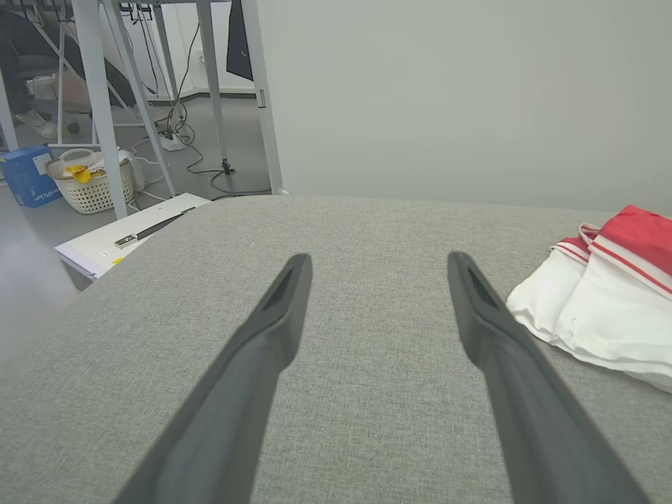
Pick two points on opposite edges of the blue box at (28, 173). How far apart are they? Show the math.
Physical span: about 19.6 cm
Opposite edges: (21, 148), (38, 206)
Span in pixels = sqrt((38 - 21)^2 + (206 - 148)^2) = 60 px
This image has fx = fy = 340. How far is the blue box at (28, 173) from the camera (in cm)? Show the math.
Depth = focal length * physical span / span in pixels = 340 * 19.6 / 60 = 111.1 cm
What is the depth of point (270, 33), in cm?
56.2
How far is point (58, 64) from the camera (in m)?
1.647
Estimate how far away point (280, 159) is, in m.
0.685
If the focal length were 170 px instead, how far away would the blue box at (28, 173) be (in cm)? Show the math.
Depth = focal length * physical span / span in pixels = 170 * 19.6 / 60 = 55.5 cm
